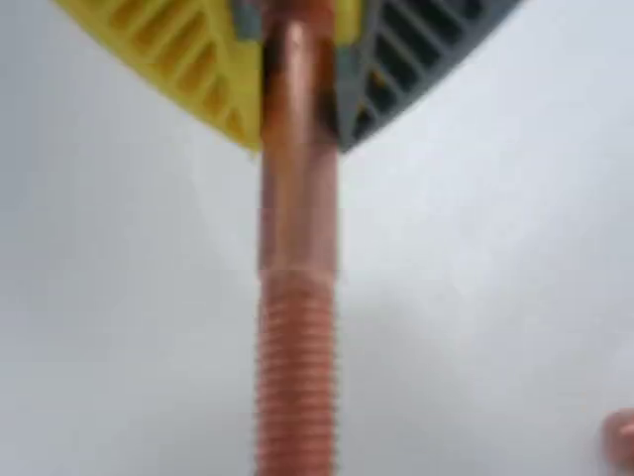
Operator: How far off is the surface at x=577, y=209 from whoever took this picture (centimeters)? Reply in plain English.
Robot: The distance from the camera to the surface at x=577, y=209 is 16.6 centimetres.
Operator: What is the depth value of the surface at x=471, y=188 (centimeters)? Reply in plain English.
Robot: Along the camera's viewing axis, the surface at x=471, y=188 is 16.4 centimetres out.
Operator: Straight-line distance, the surface at x=471, y=188 to the surface at x=116, y=30 (centimeters)? Reply in plain English.
Robot: As the crow flies, the surface at x=471, y=188 to the surface at x=116, y=30 is 13.1 centimetres.
Operator: Which one is closer to the lens, the surface at x=581, y=217 or the surface at x=116, y=30, in this image? Reply in plain English.
Robot: Between the surface at x=581, y=217 and the surface at x=116, y=30, the lens is nearest to the surface at x=116, y=30.
Operator: Are the camera and the surface at x=475, y=301 separated by more than 30 centimetres? Reply YES or NO.
Robot: NO
Operator: Compute the depth of the surface at x=532, y=244 in camera coordinates. Give it in centimeters. Reply in plain English.
Robot: Measured from the camera, the surface at x=532, y=244 is 17.2 centimetres away.
